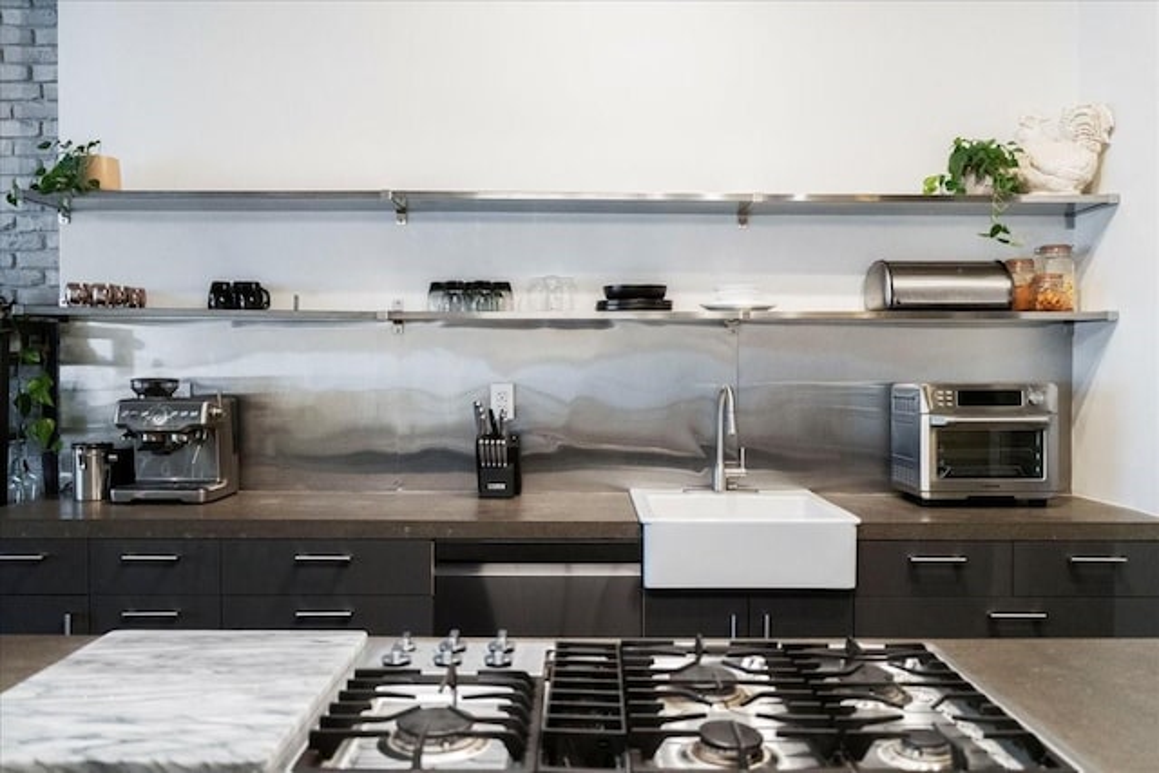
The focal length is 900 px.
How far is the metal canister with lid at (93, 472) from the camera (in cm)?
312.9
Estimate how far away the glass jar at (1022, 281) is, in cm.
329.7
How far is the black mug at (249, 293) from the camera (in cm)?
328.7
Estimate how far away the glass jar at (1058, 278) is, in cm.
324.6
